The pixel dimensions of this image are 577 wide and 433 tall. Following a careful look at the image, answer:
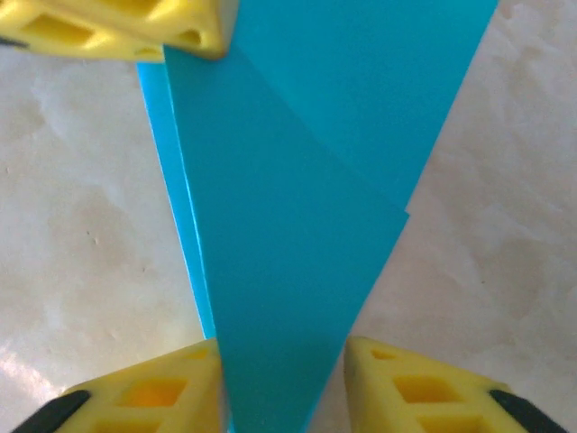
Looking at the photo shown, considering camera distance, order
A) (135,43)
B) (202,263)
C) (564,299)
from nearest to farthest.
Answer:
1. (135,43)
2. (202,263)
3. (564,299)

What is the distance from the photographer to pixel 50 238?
0.100 meters

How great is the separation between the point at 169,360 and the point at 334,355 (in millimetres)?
45

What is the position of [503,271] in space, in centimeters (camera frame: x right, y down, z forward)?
(6.8, 1.6, 11.2)

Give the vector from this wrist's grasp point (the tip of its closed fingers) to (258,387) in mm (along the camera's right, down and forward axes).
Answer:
(-8, 7, -3)

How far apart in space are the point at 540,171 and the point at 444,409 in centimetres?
9.8

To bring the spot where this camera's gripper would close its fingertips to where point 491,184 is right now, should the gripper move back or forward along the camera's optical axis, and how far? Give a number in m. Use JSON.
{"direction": "forward", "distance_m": 0.023}

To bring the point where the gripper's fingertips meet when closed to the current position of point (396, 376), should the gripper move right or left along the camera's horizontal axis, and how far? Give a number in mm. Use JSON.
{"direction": "right", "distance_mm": 21}

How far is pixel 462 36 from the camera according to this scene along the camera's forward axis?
12.4 cm

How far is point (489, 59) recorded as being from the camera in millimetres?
124

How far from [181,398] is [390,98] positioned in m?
0.099

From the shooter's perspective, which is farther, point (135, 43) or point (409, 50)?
point (409, 50)

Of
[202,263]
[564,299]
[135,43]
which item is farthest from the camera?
[564,299]

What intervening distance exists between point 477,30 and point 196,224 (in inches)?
4.70

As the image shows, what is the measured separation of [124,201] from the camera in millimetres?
104

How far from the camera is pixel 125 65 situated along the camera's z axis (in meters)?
0.111

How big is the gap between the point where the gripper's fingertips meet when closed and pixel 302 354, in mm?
3

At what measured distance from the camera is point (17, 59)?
107 millimetres

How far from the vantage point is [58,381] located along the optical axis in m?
0.094

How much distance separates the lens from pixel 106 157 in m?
0.105

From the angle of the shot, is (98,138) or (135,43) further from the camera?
(98,138)

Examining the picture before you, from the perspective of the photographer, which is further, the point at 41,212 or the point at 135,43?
the point at 41,212

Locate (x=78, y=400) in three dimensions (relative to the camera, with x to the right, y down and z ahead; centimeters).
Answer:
(-3.6, 3.1, 6.1)

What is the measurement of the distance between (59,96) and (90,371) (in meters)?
0.081

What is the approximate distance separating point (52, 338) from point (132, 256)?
0.098 ft

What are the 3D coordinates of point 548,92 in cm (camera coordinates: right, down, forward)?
(9.2, -4.5, 12.5)

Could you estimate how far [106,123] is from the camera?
107 millimetres
